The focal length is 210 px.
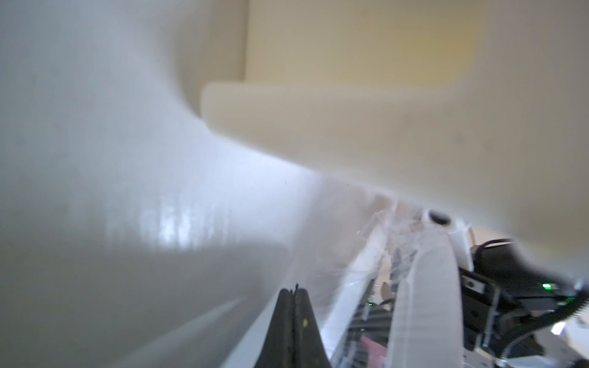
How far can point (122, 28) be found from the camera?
0.120 feet

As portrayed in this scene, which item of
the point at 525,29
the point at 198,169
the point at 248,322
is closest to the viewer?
the point at 525,29

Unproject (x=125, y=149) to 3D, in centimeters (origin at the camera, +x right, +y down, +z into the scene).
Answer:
(-3.2, -0.6, 4.0)

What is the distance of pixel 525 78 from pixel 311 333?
3.03 inches

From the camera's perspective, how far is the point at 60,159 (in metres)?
0.03

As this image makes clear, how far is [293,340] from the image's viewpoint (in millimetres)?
70

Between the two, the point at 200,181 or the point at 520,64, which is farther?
the point at 200,181

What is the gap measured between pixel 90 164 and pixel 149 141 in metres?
0.01

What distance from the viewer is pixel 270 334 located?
0.07 m

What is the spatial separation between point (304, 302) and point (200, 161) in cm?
6.4

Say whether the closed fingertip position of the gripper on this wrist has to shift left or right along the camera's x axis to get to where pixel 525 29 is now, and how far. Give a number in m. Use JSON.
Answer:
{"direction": "right", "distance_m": 0.035}

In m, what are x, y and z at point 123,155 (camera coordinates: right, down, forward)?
(-0.033, -0.005, 0.040)

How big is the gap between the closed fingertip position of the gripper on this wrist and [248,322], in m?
0.03

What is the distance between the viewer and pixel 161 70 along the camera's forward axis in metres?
0.04

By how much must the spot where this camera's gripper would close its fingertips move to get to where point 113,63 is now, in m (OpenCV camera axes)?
(-0.032, -0.070, -0.059)

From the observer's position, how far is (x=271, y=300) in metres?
0.12

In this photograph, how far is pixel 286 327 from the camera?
7.0 cm

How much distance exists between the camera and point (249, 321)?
102mm

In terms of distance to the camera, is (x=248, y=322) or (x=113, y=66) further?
(x=248, y=322)

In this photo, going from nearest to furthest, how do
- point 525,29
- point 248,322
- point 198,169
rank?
point 525,29
point 198,169
point 248,322

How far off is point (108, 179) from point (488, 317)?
13.14 inches

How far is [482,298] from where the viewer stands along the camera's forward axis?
227 millimetres

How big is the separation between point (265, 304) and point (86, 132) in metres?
0.10

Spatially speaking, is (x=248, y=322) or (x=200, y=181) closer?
(x=200, y=181)

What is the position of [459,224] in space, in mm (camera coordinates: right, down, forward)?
(200, 47, 248)
